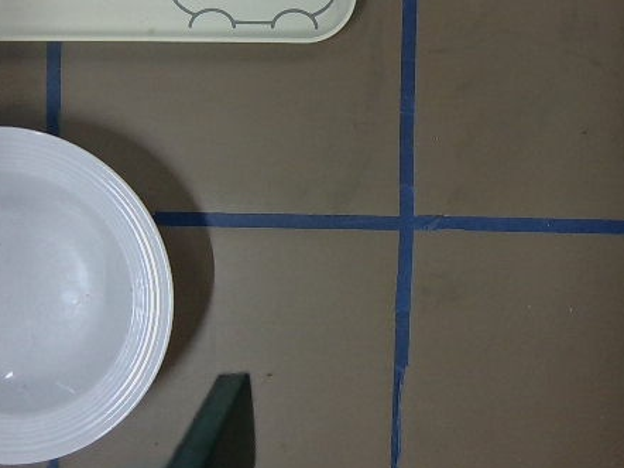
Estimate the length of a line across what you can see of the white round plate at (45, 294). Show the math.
Physical span ≈ 21.1 cm
Opposite edges: (59, 139), (59, 457)
Apparent span = 457 - 139 = 318 px
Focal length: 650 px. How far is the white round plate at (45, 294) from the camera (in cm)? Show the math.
Depth = focal length × physical span / apparent span = 650 × 21.1 / 318 = 43.1 cm
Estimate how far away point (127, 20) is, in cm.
44.2
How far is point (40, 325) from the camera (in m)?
0.44
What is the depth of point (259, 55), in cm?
44.5
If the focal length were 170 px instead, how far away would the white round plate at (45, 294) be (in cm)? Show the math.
Depth = focal length × physical span / apparent span = 170 × 21.1 / 318 = 11.3 cm
